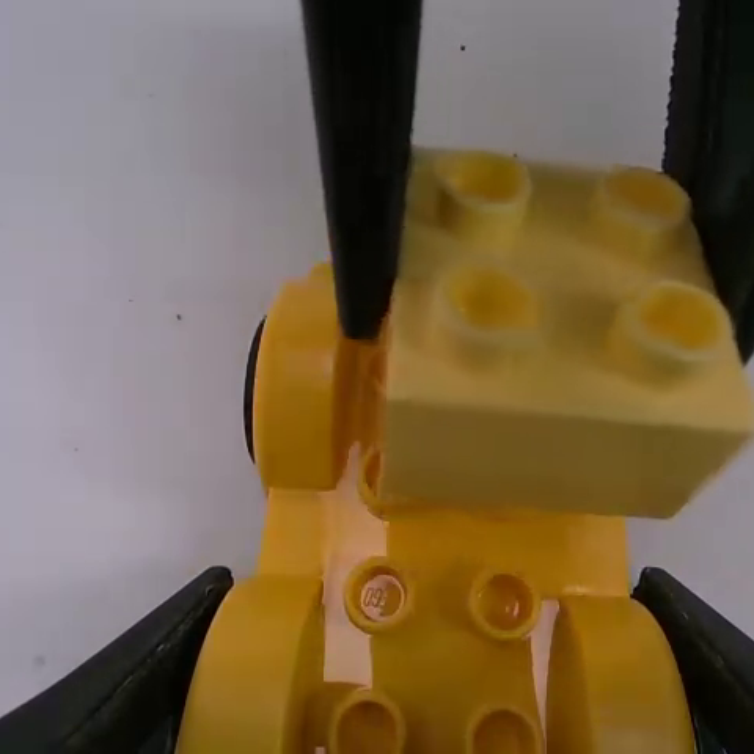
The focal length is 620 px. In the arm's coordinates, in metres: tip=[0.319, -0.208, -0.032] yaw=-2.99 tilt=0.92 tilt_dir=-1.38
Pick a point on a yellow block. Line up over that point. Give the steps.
Yellow block: pixel (563, 369)
Going straight down, the gripper lands at: (428, 605)
Offset right in the picture: about 0.015 m
Offset up in the picture: about 0.015 m
Picture right, in the arm's axes = (cos(yaw), sin(yaw)) = (cos(-2.99), sin(-2.99)) = (-0.989, -0.151)
Picture up, in the arm's axes = (-sin(yaw), cos(yaw)) = (0.151, -0.989)
Move = offset right * picture right + offset up * picture up = 0.015 * (-0.989, -0.151) + 0.015 * (0.151, -0.989) = (-0.013, -0.017) m
Target = tip + move = (0.319, -0.208) + (-0.013, -0.017) = (0.306, -0.225) m
Distance to move = sqrt((-0.013)^2 + (-0.017)^2) = 0.021 m
Already lined up (within 0.02 m)? 0.021 >= 0.02, so no
